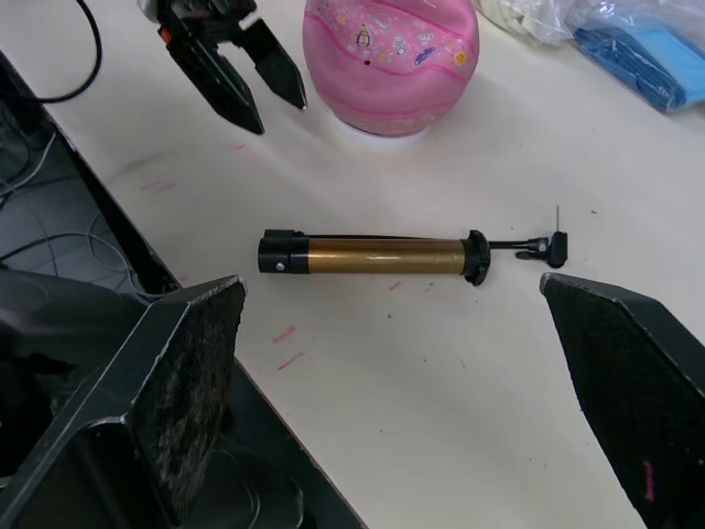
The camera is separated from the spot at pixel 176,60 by 29.2 centimeters.
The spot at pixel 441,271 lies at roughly 33.9 centimeters from the camera.
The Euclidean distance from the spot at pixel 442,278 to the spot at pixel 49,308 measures 37.3 centimeters.
